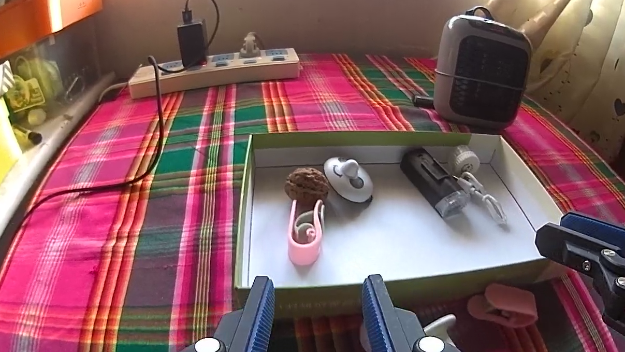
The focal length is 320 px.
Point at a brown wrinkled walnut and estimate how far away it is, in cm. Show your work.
Location: (306, 184)
Opposite edges: (290, 198), (324, 175)
Apparent size = √((324 − 290)² + (198 − 175)²) = 41 px
Real size ≈ 2.9 cm
Depth = focal length × real size / apparent size = 320 × 2.9 / 41 = 22.6 cm
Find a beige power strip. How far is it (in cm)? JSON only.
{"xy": [275, 65], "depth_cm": 41.6}
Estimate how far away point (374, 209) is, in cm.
24.4
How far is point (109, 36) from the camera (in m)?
0.455
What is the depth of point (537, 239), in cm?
14.6
